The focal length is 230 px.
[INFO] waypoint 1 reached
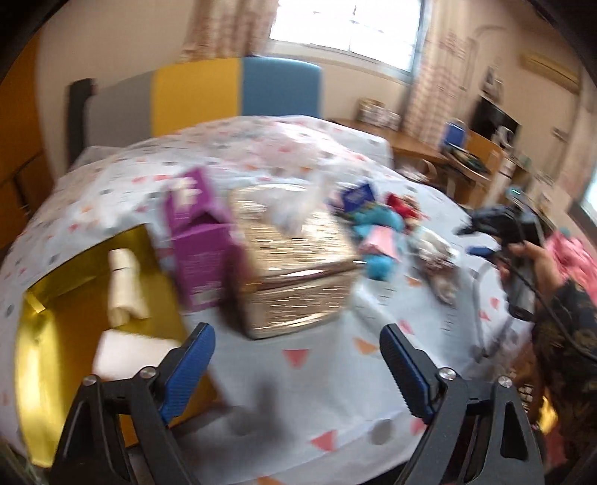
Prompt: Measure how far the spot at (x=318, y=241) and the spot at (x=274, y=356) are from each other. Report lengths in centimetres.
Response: approx. 12.9 cm

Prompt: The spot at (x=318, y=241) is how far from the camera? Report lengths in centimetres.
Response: approx. 21.7 cm

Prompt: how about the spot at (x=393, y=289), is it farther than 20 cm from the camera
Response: yes

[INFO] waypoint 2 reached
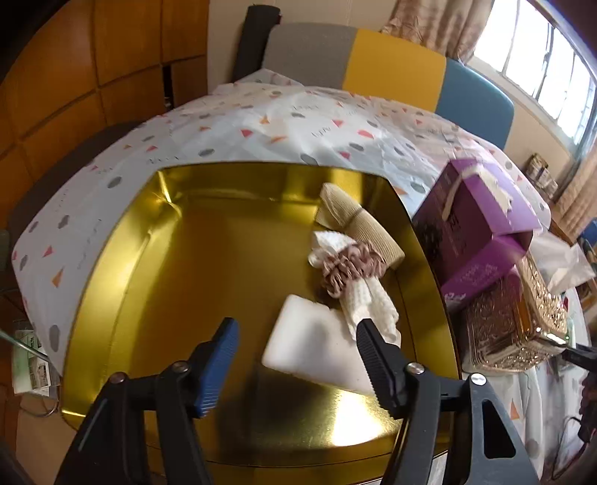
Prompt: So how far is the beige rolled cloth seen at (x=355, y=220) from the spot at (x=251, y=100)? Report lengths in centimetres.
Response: approx. 51.4 cm

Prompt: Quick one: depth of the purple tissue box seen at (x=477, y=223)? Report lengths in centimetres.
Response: approx. 12.6 cm

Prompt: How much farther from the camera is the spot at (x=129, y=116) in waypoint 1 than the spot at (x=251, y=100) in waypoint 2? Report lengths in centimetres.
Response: 12.7 cm

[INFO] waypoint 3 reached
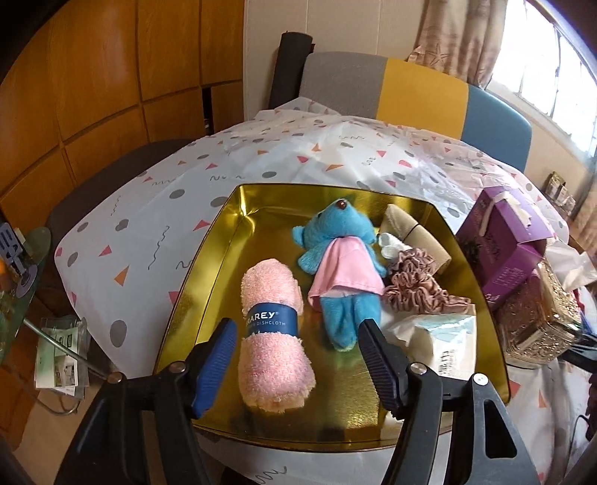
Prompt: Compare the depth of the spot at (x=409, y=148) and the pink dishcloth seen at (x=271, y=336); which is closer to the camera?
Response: the pink dishcloth seen at (x=271, y=336)

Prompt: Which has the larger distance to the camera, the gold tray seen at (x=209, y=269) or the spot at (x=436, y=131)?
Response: the spot at (x=436, y=131)

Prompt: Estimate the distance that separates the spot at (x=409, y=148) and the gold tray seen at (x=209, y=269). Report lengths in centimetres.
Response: approx. 63.5 cm

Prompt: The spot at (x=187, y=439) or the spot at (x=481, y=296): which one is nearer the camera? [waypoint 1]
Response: the spot at (x=187, y=439)

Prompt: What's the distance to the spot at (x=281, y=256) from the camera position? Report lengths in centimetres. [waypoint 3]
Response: approx. 26.3 cm

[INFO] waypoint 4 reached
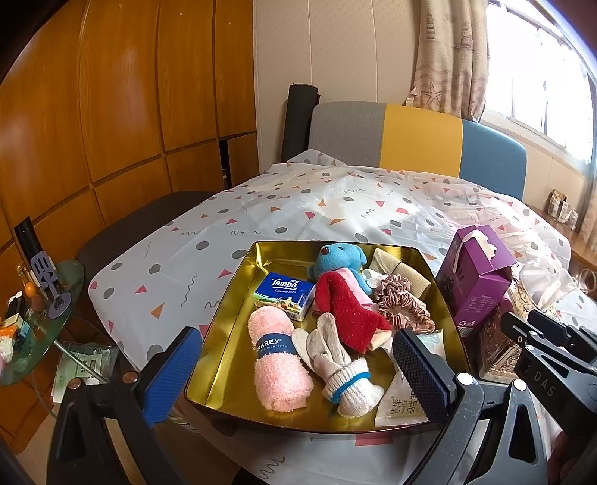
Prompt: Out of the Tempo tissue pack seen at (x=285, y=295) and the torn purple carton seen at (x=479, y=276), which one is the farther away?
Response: the Tempo tissue pack

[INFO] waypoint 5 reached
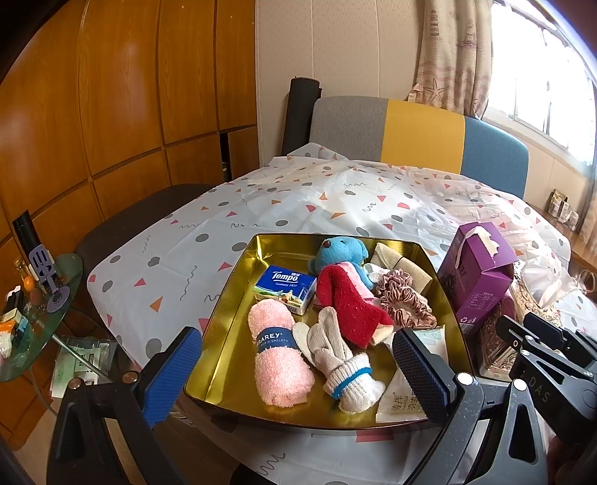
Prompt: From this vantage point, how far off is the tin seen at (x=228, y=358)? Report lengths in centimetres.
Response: approx. 24.1 cm

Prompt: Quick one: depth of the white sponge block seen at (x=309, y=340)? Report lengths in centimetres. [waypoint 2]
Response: approx. 14.8 cm

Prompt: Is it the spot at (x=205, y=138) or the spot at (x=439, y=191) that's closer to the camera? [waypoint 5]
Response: the spot at (x=439, y=191)

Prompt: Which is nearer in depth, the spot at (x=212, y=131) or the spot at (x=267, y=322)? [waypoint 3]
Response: the spot at (x=267, y=322)

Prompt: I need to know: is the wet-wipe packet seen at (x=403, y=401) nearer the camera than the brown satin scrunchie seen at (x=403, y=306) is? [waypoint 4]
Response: yes

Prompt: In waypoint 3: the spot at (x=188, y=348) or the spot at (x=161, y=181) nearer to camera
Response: the spot at (x=188, y=348)

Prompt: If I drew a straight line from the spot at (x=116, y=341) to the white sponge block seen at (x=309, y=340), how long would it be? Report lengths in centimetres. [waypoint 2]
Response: approx. 17.0 cm

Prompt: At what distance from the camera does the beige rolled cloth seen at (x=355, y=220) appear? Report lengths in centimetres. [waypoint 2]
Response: approx. 21.2 cm

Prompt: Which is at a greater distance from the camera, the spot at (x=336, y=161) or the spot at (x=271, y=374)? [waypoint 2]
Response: the spot at (x=336, y=161)

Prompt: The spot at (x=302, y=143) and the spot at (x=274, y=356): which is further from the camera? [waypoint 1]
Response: the spot at (x=302, y=143)

